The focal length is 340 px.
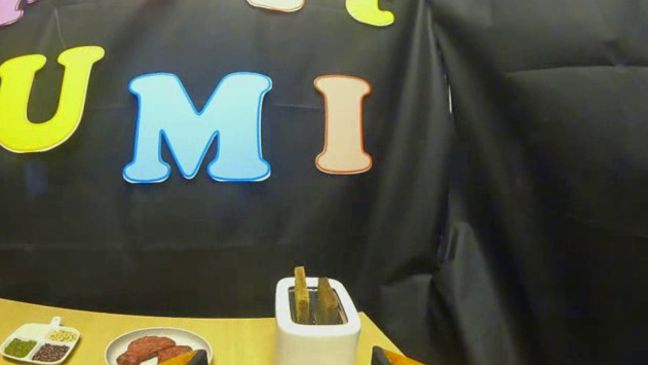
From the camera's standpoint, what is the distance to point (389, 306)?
2.922 feet

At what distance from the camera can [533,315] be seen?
0.60 metres

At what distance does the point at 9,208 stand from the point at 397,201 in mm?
1072

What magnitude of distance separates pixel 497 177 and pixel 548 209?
183 millimetres

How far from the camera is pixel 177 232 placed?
0.72m

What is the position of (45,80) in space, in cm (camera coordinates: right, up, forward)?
(-70.5, 33.5, 58.4)

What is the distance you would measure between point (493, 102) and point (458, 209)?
36.1 cm

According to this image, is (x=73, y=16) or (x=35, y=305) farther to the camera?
(x=73, y=16)

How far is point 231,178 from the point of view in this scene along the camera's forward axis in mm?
768

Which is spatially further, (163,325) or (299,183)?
(299,183)

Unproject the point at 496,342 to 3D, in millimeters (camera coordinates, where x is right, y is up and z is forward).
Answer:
(452, -436, 652)

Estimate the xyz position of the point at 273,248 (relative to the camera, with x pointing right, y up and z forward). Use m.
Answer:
(-0.126, -0.187, 0.805)

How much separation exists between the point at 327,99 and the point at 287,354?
70.7 centimetres

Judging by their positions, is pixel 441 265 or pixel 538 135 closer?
pixel 538 135

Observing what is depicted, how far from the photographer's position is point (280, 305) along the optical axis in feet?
1.45

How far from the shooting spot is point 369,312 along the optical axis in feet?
2.95

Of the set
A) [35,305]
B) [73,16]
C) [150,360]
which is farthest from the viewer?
[73,16]

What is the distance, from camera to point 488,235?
30.93 inches

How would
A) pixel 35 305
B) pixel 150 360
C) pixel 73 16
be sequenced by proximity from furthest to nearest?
pixel 73 16
pixel 35 305
pixel 150 360

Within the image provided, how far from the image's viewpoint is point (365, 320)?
0.67 metres

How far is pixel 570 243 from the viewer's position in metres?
0.56

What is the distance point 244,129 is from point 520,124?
27.34 inches

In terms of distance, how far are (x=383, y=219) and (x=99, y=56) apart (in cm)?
93.1
